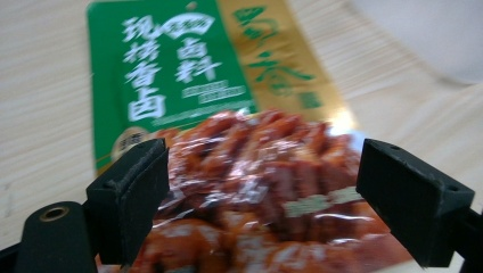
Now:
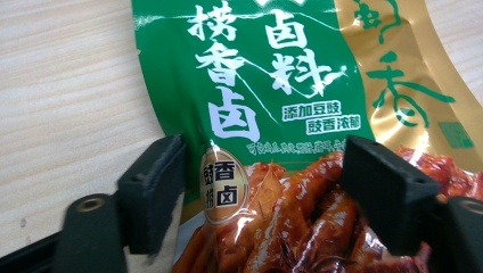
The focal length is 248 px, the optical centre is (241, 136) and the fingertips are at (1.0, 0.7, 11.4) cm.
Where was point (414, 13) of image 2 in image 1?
[287, 27]
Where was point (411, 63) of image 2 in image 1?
[282, 56]
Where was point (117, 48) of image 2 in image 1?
[80, 68]
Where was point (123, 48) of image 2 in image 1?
[84, 68]
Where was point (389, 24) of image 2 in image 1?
[266, 35]
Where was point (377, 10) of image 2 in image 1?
[259, 29]
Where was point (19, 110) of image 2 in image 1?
[8, 115]
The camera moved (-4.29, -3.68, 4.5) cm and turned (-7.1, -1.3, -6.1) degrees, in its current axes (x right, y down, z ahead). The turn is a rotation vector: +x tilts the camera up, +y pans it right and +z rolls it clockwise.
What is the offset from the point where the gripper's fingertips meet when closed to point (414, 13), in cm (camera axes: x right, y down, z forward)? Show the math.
Same point in image 1: (287, 27)
Lens distortion: small
With the camera's turn undone = (287, 27) rotated by (7.1, 1.3, 6.1) degrees = (310, -6)
Parallax in x = 310 - 414 = -104 px
Pixels from centre = 310 - 241 = 69 px
Depth = (focal length * move right - pixels from centre * move ahead) / parallax = (248 * (-4.29) - 69 * 4.5) / (-104) = (-1063.92 - 310.5) / (-104) = -1374.42 / (-104) = 13.2 cm
Right of the camera: about 9.3 cm
Down from the camera: about -6.7 cm
Offset = (right, down, depth) - fingertips = (9.3, -6.7, 13.2) - (1.0, 0.7, 11.4) = (8.3, -7.4, 1.8) cm
Between the fingers? no
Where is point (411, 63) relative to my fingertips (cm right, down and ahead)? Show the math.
Same point in image 1: (282, 56)
Lens distortion: small
With the camera's turn undone = (282, 56) rotated by (7.1, 1.3, 6.1) degrees = (300, 26)
Parallax in x = 300 - 411 = -111 px
Pixels from centre = 300 - 241 = 59 px
Depth = (focal length * move right - pixels from centre * move ahead) / parallax = (248 * (-4.29) - 59 * 4.5) / (-111) = (-1063.92 - 265.5) / (-111) = -1329.42 / (-111) = 12.0 cm
Right of the camera = (x - centre x) * depth / focal length = (411 - 241) * 12.0 / 248 = 8.2 cm
Down from the camera = (y - centre y) * depth / focal length = (63 - 136) * 12.0 / 248 = -3.5 cm
Offset = (right, down, depth) - fingertips = (8.2, -3.5, 12.0) - (1.0, 0.7, 11.4) = (7.2, -4.2, 0.6) cm
Between the fingers? no
